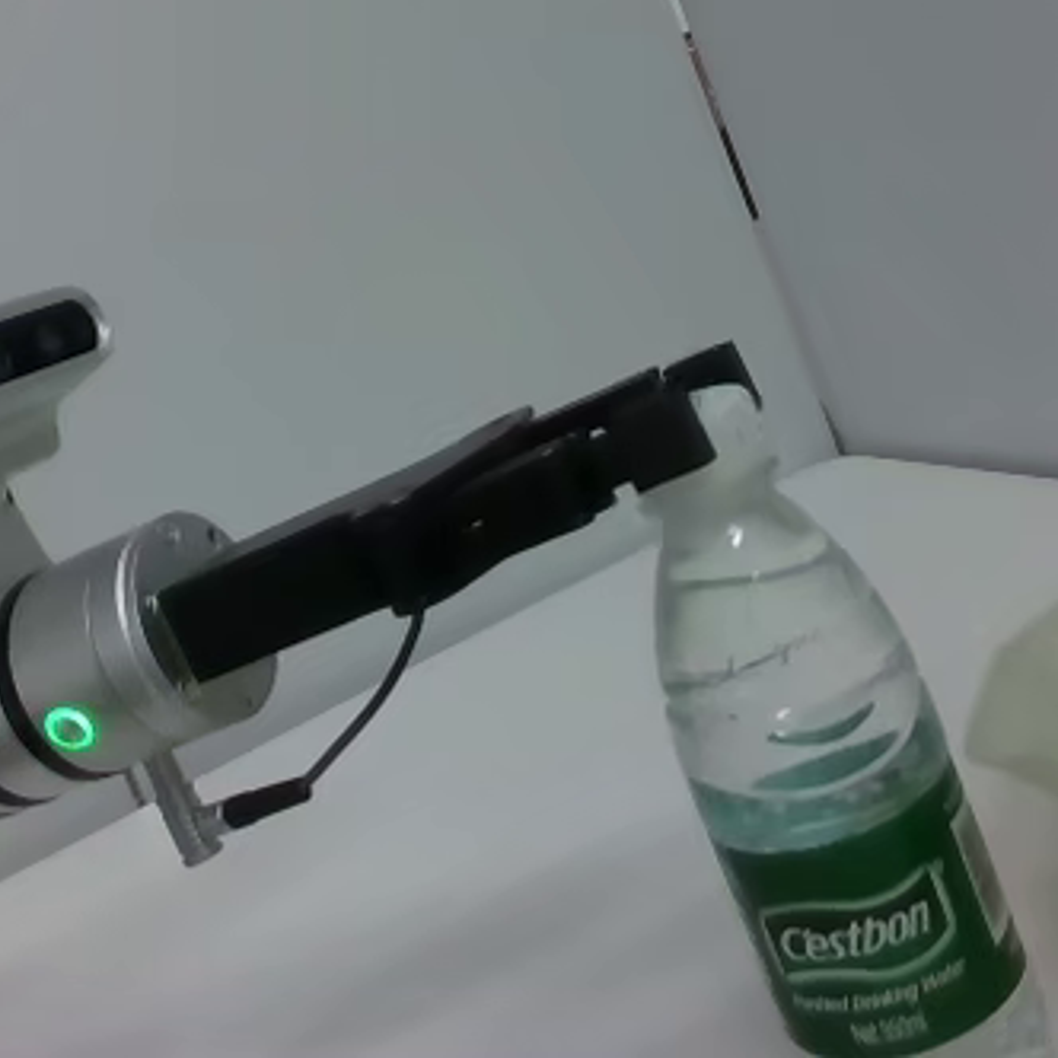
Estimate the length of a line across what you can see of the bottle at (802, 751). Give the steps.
Actual span ≈ 5.8 cm
Edge pixels: (695, 792), (931, 704)
Span in the image = √((931 − 695)² + (792 − 704)²) = 252 px
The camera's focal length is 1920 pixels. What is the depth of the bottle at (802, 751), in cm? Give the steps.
Depth = focal length × actual span / span in the image = 1920 × 5.8 / 252 = 44.2 cm
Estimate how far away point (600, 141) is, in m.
0.995
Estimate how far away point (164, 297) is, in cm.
92.5
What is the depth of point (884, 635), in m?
0.445
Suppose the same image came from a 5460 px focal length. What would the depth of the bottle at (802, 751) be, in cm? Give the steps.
Depth = focal length × actual span / span in the image = 5460 × 5.8 / 252 = 125.7 cm
